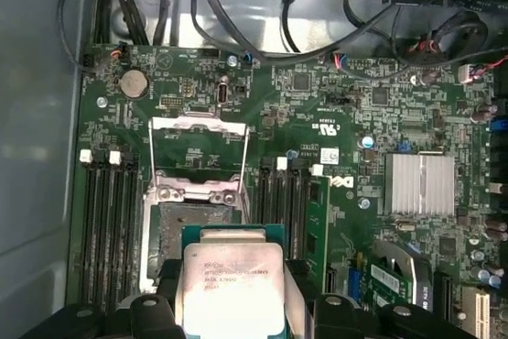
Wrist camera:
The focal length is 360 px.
> From this photo, how wide is the heatsink located at x=419, y=179? In millimeters, please.
47 mm
> Please give distance of the heatsink located at x=419, y=179 from the circuit board located at x=329, y=124. In millimeters, please.
71 mm
